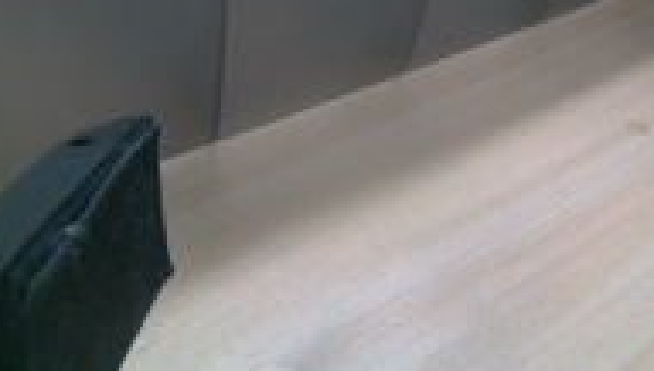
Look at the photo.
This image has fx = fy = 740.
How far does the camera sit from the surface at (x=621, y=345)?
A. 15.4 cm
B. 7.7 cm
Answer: A
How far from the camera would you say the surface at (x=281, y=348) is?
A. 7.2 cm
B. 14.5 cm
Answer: B
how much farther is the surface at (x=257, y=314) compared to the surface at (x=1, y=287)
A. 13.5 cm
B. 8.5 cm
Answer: B
